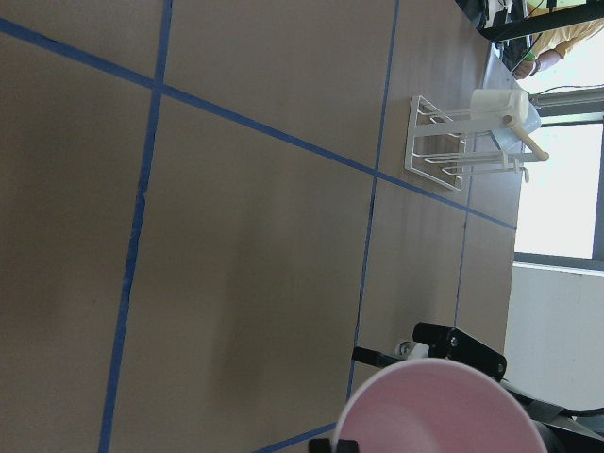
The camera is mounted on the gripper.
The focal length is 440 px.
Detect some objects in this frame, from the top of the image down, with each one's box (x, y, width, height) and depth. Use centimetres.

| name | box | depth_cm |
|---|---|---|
| white cup | [470, 89, 59, 34] | 71.5 |
| white mug rack | [405, 90, 144, 101] | 66.2 |

